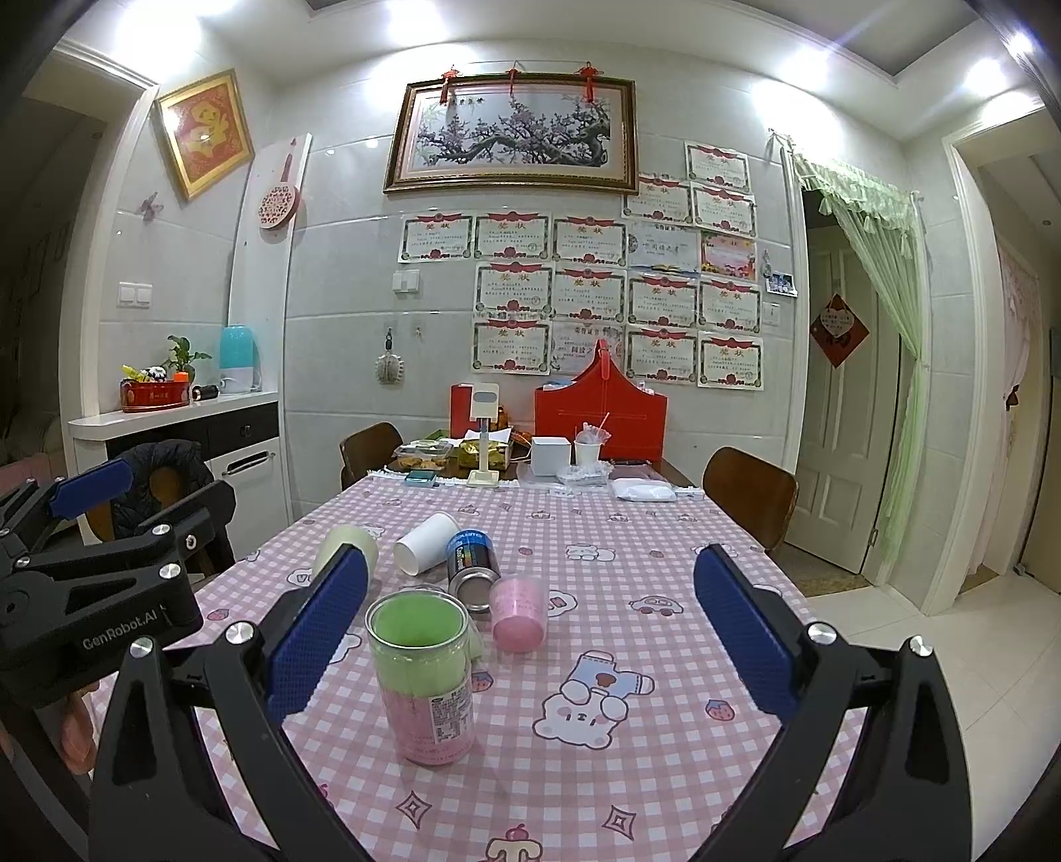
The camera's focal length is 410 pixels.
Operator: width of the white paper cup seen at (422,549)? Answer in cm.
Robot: About 5.9 cm.
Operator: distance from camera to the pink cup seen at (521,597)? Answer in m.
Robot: About 0.405 m.
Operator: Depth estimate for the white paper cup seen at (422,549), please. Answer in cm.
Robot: About 52.4 cm.
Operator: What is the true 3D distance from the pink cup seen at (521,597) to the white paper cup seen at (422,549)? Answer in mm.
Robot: About 182 mm.
